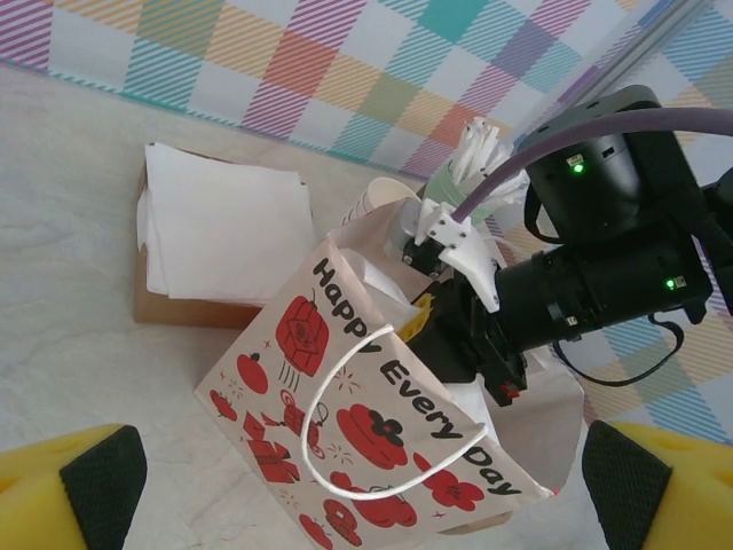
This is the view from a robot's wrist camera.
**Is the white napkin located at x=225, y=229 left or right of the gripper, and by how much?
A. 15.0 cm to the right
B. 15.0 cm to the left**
B.

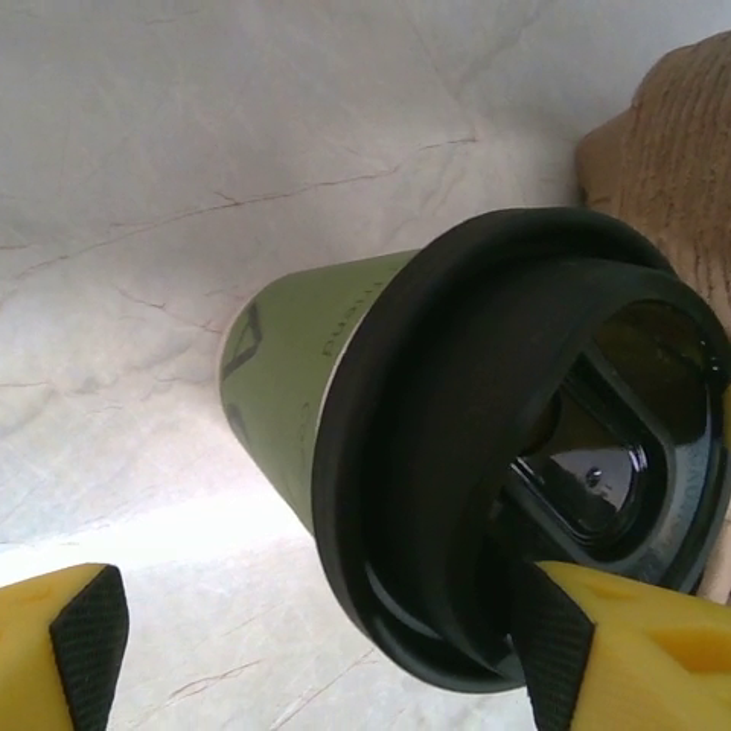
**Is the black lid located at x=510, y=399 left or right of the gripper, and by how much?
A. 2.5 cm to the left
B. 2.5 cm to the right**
B.

